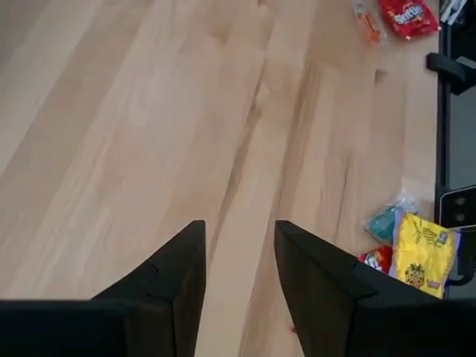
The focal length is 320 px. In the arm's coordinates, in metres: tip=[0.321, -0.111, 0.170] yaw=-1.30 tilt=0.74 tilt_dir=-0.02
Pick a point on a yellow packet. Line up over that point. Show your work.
Yellow packet: at (425, 243)
Where the gripper would land: (171, 275)
Error right in the image ≈ 0.242 m
Error up in the image ≈ 0.031 m
Image right, in the arm's axes = (cos(yaw), sin(yaw)) = (cos(-1.30), sin(-1.30)) = (0.267, -0.964)
Image up, in the arm's axes = (-sin(yaw), cos(yaw)) = (0.964, 0.267)
Move = error right * image right + error up * image up = 0.242 * (0.267, -0.964) + 0.031 * (0.964, 0.267) = (0.094, -0.225) m
Goal = tip + move = (0.321, -0.111) + (0.094, -0.225) = (0.415, -0.336) m
Distance to move = sqrt(0.094^2 + (-0.225)^2) = 0.244 m
Lined up to begin with (within 0.02 m)? 0.244 >= 0.02, so no
